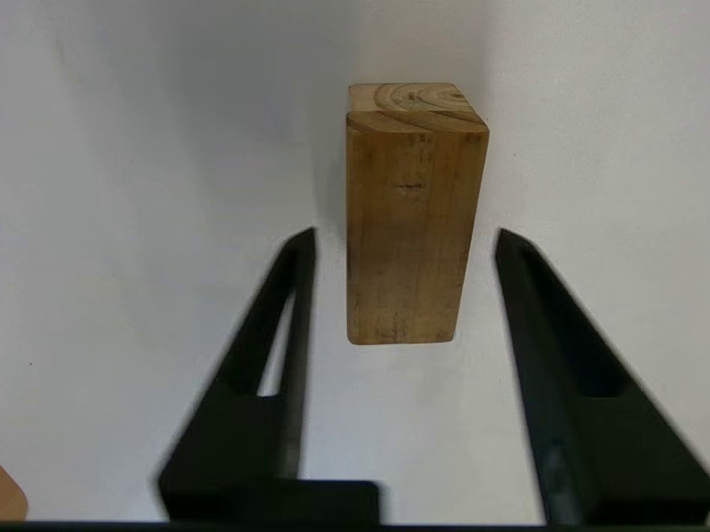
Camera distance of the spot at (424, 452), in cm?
approx. 26.2 centimetres
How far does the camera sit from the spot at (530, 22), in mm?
approx. 151 millimetres
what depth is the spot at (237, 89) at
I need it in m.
approx. 0.158 metres
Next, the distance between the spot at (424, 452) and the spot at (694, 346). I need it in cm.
approx. 14.8 centimetres
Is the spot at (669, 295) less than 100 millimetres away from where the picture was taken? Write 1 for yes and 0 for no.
0
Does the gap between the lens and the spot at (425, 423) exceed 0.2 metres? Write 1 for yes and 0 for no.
1
